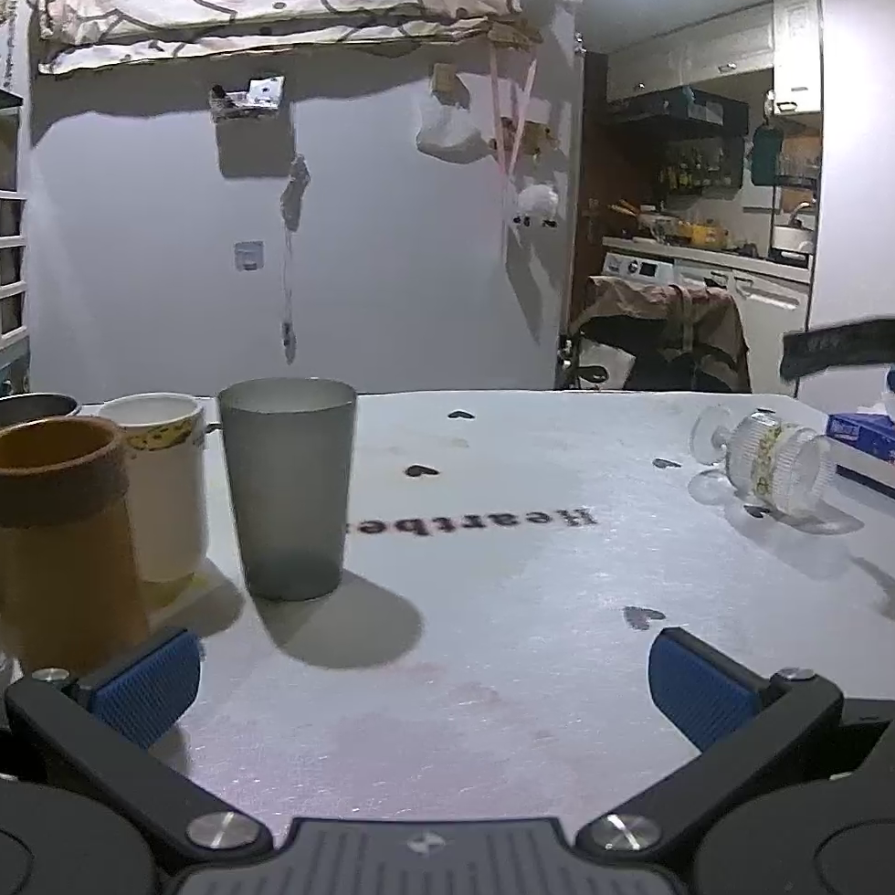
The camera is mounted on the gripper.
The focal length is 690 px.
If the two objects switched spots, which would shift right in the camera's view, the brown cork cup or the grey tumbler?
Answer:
the brown cork cup
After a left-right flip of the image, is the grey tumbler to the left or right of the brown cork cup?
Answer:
left
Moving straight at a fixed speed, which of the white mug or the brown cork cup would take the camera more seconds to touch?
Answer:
the white mug
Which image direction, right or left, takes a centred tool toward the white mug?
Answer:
left
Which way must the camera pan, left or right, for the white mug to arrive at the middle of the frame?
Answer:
left
